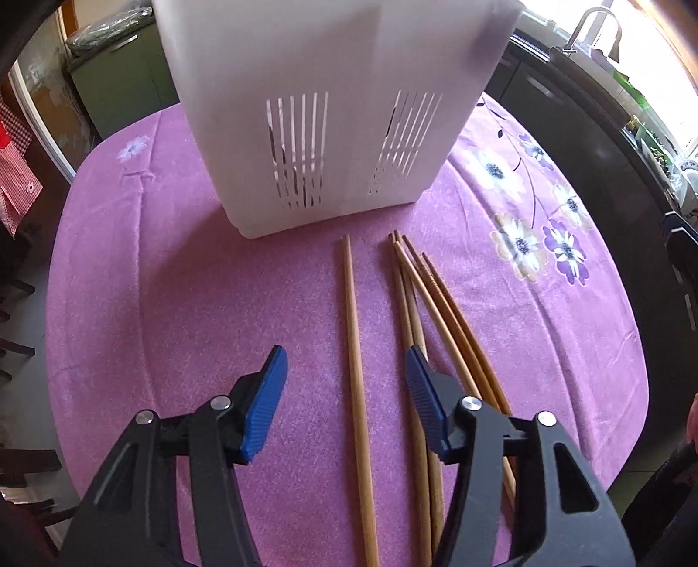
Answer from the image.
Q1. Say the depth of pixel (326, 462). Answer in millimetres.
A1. 120 millimetres, roughly.

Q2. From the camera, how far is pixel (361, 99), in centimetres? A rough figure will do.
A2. Somewhere near 9 centimetres.

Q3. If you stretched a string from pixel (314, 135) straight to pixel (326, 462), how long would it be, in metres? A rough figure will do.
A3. ~0.16 metres

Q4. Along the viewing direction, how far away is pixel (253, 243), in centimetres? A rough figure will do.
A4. Somewhere near 16 centimetres.

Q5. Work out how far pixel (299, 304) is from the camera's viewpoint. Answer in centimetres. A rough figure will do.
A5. About 15 centimetres from the camera.

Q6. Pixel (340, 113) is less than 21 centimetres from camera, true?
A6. Yep

